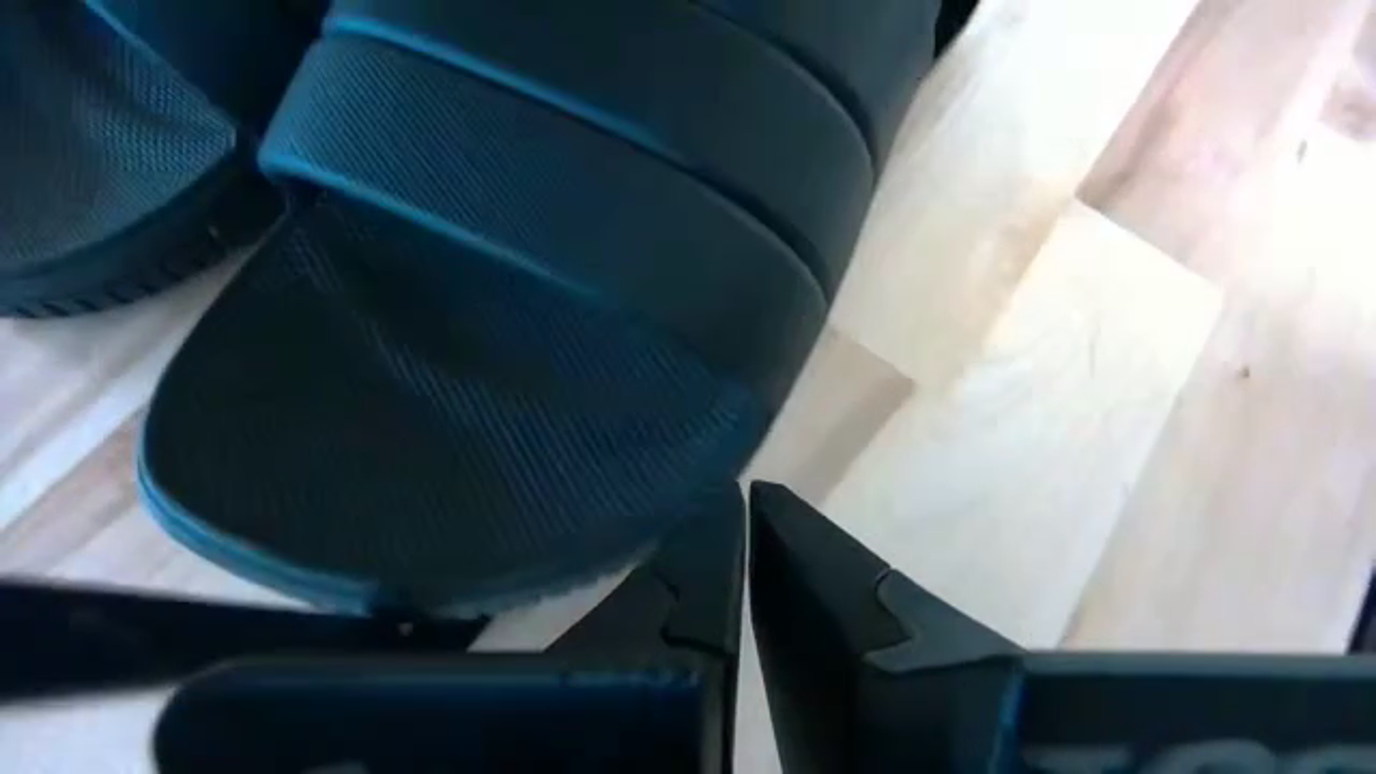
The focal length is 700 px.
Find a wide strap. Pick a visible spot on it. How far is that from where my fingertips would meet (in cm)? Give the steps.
Where the fingertips would meet: at (757, 514), depth ≈ 11.0 cm
Wide strap: at (398, 132), depth ≈ 10.3 cm
Forward = object depth − fingertip depth = 10.3 − 11.0 = -0.7 cm
Right of the fingertips ≈ -5.4 cm
Down from the fingertips ≈ -5.8 cm
Total distance = √(forward² + right² + down²) = √((-0.7)² + (-5.4)² + (-5.8)²) = 8.0 cm
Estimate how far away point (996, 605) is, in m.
0.15
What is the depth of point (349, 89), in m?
0.11
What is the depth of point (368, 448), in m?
0.11
